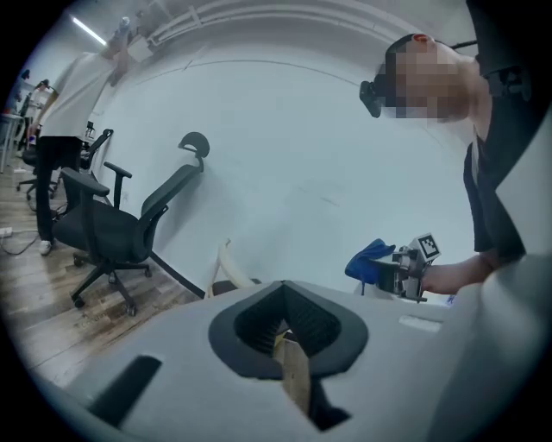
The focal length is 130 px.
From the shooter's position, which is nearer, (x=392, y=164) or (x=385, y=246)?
(x=385, y=246)

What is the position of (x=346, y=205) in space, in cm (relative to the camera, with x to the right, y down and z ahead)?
(43.1, -9.6, 78.0)

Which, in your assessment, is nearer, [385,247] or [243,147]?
[385,247]

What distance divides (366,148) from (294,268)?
3.175 feet

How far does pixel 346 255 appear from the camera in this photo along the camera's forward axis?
2.593ft

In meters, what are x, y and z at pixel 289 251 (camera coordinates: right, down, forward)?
(0.066, 0.204, 0.822)

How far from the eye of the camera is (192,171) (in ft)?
1.939

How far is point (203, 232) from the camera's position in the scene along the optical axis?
0.875m

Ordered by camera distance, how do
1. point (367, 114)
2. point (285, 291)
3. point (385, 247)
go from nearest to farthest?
point (285, 291), point (385, 247), point (367, 114)

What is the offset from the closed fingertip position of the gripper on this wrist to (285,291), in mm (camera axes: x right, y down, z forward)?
(-2, 5, -11)

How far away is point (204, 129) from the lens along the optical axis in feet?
2.795

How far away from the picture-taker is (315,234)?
31.66 inches

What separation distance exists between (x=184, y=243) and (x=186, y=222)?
0.558 ft

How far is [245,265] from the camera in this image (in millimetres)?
852

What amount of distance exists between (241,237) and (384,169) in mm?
1110

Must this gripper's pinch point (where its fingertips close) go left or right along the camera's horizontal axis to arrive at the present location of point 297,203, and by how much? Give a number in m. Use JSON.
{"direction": "right", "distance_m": 0.105}

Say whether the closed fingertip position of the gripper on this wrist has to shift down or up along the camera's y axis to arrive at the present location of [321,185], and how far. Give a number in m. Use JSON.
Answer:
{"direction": "up", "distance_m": 0.275}

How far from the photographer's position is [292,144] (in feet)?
2.614

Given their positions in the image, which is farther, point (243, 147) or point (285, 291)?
point (243, 147)

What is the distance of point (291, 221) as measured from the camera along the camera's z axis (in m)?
0.815

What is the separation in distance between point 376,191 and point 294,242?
0.659 m

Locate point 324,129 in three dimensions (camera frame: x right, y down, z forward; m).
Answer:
(0.315, -0.624, 0.771)

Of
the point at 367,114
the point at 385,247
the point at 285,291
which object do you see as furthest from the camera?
the point at 367,114

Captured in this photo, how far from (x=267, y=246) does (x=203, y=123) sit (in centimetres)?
112.9

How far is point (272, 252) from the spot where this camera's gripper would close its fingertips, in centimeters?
74.0

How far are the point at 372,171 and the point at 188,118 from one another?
1.578 metres

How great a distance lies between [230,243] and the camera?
857 millimetres
